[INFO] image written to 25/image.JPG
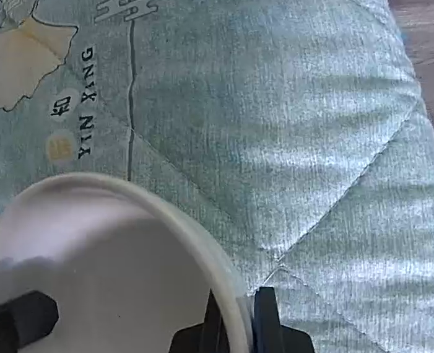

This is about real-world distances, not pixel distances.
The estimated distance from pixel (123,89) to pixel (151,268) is four inches.
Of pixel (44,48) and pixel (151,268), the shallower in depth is pixel (151,268).
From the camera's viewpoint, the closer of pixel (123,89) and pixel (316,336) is pixel (316,336).
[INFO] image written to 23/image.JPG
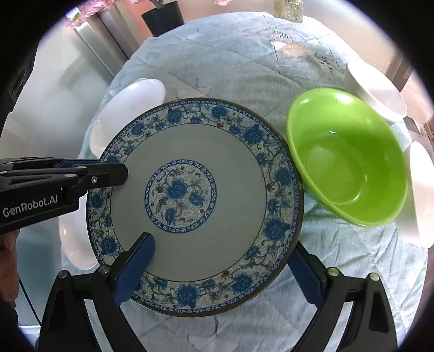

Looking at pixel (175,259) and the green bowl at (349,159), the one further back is the green bowl at (349,159).
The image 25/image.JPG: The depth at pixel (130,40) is seven inches.
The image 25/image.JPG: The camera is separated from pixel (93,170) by seven inches.
